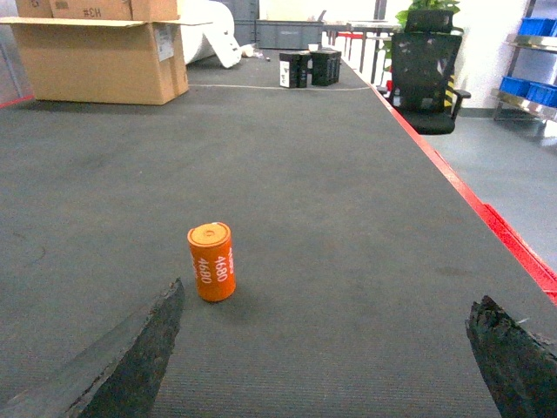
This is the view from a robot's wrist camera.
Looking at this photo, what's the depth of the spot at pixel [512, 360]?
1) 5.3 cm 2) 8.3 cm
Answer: 2)
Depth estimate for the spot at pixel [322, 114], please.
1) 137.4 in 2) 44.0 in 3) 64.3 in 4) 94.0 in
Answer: 2)
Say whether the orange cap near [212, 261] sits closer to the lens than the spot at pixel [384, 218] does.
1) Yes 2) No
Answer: 1)
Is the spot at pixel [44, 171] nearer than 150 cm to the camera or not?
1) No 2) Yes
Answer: 2)
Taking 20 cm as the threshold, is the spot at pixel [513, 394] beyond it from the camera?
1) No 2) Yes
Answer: 1)
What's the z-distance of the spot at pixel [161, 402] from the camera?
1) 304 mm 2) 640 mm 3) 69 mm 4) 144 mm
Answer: 1)
